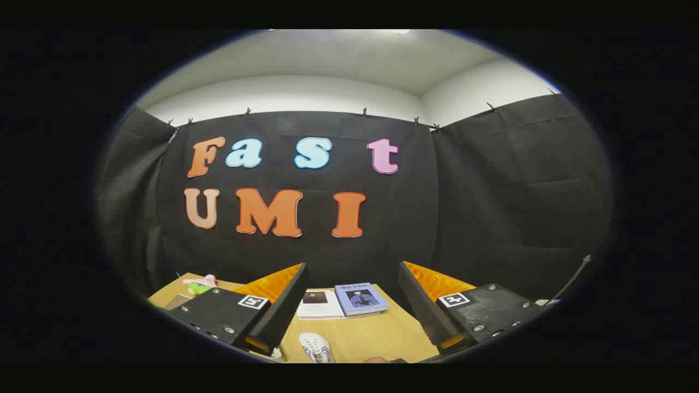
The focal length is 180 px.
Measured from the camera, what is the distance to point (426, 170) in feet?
3.597

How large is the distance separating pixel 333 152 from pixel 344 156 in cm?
6.9

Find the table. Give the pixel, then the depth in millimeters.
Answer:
[377, 335], 456 millimeters

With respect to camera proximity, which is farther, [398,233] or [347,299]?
[398,233]

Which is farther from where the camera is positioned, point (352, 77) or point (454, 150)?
point (352, 77)

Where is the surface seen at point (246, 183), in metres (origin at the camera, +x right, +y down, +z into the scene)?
(-0.595, -0.129, 0.851)

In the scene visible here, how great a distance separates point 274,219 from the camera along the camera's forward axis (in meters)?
0.875

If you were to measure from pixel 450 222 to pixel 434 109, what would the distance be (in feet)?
5.648

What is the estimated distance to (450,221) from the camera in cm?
104.0

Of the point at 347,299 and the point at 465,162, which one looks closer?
the point at 347,299

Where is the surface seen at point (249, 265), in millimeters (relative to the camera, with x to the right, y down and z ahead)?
(-590, 394, 820)

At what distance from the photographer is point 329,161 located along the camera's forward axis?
0.962m

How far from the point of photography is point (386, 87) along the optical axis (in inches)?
73.06

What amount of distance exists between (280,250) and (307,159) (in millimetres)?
588

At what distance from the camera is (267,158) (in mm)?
886

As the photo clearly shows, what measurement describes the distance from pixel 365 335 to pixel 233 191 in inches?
39.65

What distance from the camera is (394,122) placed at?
107.7cm

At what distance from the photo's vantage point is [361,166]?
1.001 metres
